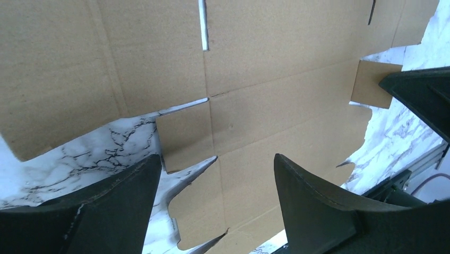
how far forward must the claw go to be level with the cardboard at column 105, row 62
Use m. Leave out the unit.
0.018
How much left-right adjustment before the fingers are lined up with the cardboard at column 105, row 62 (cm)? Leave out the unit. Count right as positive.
-5.3
